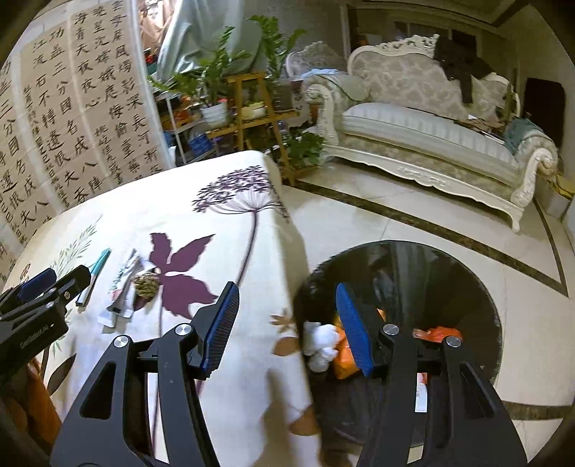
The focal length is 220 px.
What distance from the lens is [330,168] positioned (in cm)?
160.0

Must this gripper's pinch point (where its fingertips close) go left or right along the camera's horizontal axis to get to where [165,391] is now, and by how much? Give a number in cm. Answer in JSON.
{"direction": "left", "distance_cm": 3.6}

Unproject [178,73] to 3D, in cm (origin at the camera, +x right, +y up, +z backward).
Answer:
(-60.9, 88.4, -88.2)

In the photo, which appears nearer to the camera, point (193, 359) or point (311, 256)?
point (193, 359)

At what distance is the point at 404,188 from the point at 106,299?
1568 mm

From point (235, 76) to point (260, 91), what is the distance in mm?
172

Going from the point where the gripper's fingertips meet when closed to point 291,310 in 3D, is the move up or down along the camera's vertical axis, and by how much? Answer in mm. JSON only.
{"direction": "down", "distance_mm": 22}

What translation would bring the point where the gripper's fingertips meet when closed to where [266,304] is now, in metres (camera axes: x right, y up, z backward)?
(-0.017, -0.018, -0.034)

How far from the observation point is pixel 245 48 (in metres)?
1.104

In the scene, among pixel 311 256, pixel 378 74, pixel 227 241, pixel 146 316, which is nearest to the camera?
pixel 146 316

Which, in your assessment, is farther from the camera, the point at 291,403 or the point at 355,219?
the point at 355,219

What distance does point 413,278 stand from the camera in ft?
0.912

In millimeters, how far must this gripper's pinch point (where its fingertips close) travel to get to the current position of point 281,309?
36

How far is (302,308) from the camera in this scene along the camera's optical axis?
0.810 feet

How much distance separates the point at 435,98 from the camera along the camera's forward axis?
1.247 m

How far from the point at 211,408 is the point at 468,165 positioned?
1.500m

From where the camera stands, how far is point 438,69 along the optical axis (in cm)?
110.2

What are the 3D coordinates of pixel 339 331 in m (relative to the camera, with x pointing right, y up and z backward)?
(0.062, -0.120, -0.246)

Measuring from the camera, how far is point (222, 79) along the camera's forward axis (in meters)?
1.006

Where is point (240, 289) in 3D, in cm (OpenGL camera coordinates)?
(-3.9, -4.7, -17.5)

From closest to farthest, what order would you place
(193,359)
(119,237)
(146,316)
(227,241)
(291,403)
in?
(193,359)
(291,403)
(146,316)
(227,241)
(119,237)

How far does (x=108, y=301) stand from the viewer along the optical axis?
0.509 ft

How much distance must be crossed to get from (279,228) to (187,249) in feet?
0.332

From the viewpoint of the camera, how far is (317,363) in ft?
0.687

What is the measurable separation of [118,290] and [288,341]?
165 mm

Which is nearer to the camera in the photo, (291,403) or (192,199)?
(291,403)

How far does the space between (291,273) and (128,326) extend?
0.168 m
